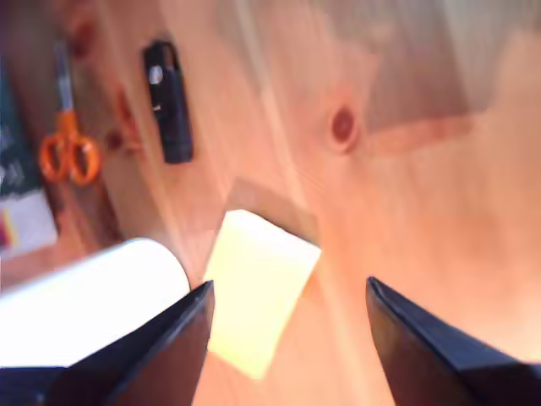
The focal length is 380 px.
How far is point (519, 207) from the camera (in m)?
0.169
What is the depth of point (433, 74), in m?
0.171
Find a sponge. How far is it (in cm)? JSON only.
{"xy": [258, 288], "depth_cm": 21.0}
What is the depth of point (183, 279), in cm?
26.1
